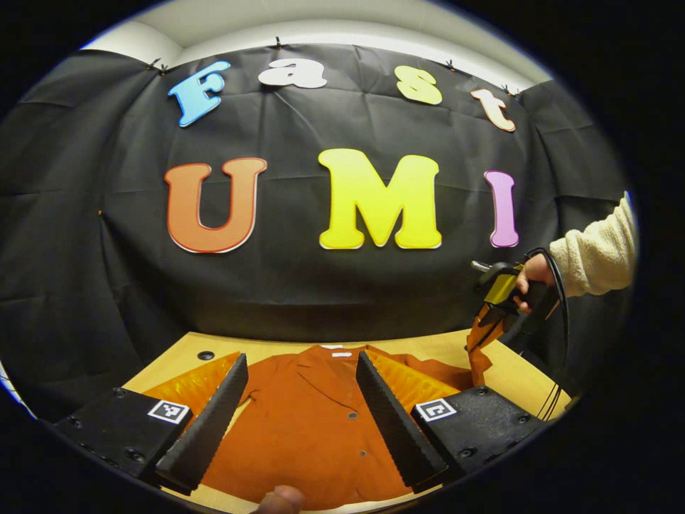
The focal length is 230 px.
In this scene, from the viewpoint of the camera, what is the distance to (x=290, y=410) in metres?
0.353

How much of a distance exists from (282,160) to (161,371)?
75.0 centimetres

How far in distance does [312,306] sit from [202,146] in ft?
2.143

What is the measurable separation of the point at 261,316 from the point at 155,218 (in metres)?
0.481

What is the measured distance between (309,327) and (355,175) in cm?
51.8

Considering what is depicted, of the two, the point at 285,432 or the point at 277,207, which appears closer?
the point at 285,432

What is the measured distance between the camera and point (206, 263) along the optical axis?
56.1cm

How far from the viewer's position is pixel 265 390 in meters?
0.410

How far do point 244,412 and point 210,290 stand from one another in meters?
0.406

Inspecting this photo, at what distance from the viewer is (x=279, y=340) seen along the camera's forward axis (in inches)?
27.07

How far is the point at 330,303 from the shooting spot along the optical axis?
0.634 metres

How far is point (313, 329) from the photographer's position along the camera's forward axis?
2.210ft

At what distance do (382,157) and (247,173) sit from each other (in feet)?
1.233

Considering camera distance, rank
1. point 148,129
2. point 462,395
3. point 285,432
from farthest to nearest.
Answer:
point 148,129, point 285,432, point 462,395

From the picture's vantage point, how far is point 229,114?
1.718 feet

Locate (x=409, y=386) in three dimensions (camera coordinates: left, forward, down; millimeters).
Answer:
(-38, 97, 75)

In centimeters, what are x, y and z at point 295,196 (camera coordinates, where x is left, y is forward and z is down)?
(12.1, 57.1, -18.1)

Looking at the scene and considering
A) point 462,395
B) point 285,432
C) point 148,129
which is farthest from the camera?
point 148,129

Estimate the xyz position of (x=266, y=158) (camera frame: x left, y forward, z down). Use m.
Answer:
(0.202, 0.560, -0.316)

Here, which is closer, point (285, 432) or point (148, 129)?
point (285, 432)

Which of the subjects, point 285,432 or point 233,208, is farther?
point 233,208

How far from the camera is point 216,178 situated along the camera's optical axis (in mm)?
541

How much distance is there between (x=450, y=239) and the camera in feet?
2.079
